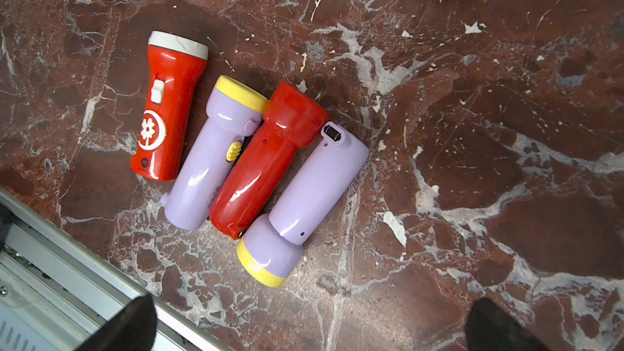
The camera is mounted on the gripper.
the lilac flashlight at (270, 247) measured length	11.8 cm.
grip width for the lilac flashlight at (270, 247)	3.5 cm.
